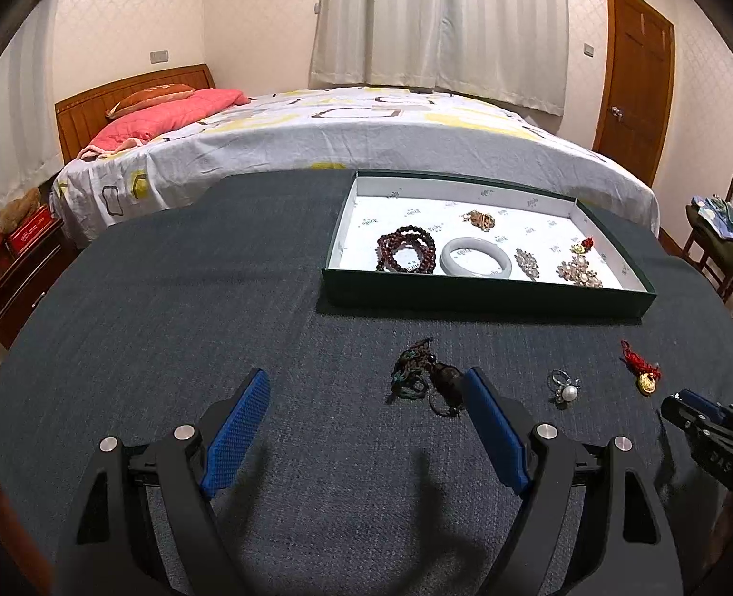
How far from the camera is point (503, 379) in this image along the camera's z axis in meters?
0.177

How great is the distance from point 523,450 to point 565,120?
230.3 centimetres

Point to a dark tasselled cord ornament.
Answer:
(426, 378)

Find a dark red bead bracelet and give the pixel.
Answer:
[407,248]

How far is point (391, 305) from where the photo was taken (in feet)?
0.723

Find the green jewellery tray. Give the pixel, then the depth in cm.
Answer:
(485,301), 20.9 cm

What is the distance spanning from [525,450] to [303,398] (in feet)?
0.441

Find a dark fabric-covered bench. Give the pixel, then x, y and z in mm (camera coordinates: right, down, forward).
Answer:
(177, 298), at (-176, 0, 233)

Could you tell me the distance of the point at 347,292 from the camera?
215 mm

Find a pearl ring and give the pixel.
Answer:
(565, 391)

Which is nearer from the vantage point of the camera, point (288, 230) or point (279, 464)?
point (279, 464)

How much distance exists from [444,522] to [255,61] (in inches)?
92.61

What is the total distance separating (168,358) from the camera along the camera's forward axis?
0.185 metres

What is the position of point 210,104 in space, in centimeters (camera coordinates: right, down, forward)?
(-75.1, -92.6, 102.9)

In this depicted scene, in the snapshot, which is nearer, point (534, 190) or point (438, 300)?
point (438, 300)

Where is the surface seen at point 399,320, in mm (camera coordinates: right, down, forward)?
(24, 17, 216)

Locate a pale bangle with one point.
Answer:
(475, 262)

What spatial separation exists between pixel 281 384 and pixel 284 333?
4.2 centimetres

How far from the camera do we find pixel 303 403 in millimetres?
167

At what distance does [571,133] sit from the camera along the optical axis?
57.89 inches

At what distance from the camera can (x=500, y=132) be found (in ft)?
1.557

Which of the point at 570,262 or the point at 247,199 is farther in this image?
the point at 247,199

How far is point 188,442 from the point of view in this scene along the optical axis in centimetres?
6.4
